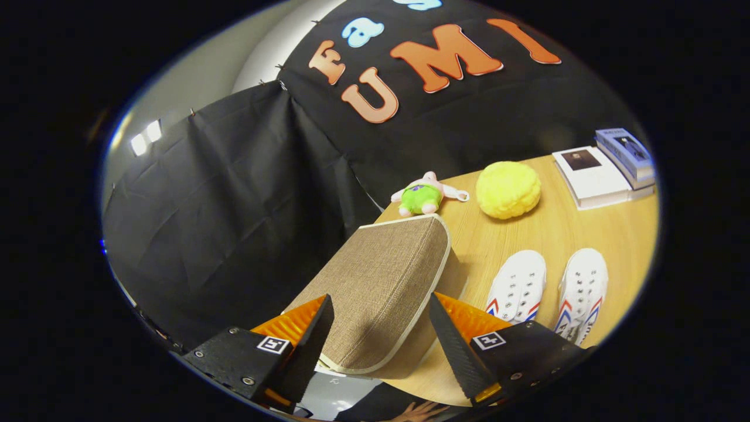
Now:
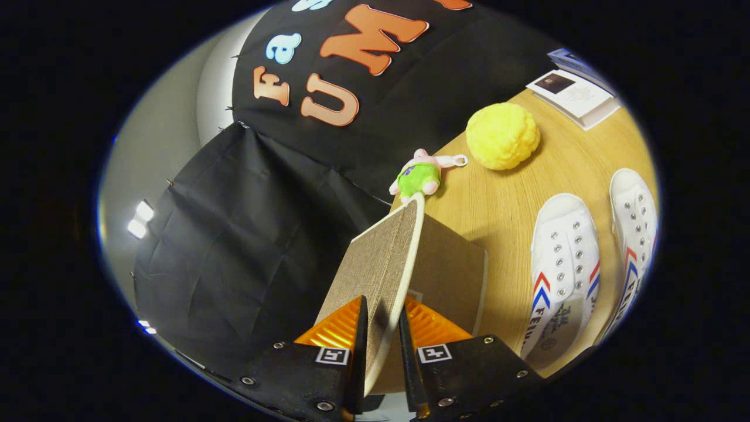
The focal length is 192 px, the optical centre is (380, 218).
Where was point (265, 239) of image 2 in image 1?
[255, 196]
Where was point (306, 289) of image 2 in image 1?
[272, 258]
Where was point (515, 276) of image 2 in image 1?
[474, 297]
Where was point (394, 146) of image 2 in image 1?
[408, 159]
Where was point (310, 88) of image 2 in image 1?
[363, 78]
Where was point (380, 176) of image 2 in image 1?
[383, 180]
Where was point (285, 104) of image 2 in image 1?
[331, 83]
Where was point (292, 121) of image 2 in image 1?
[329, 100]
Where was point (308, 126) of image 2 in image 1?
[341, 110]
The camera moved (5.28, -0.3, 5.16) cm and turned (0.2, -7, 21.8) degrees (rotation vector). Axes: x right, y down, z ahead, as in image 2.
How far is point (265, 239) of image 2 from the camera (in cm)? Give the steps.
Same point in image 1: (255, 196)
Lens distortion: too large to triangulate
Estimated depth ≈ 87.6 cm
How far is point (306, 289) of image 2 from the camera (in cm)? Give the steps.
Same point in image 1: (272, 258)
Lens distortion: too large to triangulate
Estimated depth ≈ 85.8 cm
